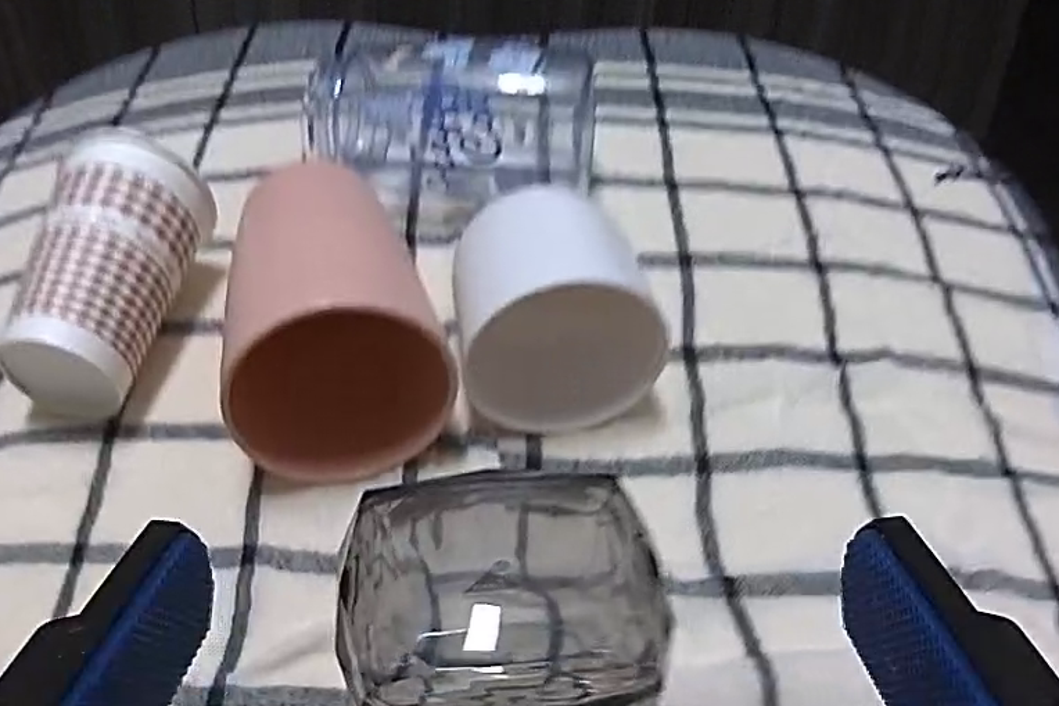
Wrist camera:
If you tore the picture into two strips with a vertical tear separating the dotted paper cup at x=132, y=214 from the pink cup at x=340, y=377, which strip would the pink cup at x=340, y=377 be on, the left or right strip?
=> right
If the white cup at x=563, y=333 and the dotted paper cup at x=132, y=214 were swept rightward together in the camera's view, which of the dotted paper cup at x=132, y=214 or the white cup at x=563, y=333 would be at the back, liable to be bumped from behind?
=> the dotted paper cup
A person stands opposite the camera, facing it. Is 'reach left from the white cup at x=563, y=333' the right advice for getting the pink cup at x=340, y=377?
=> no
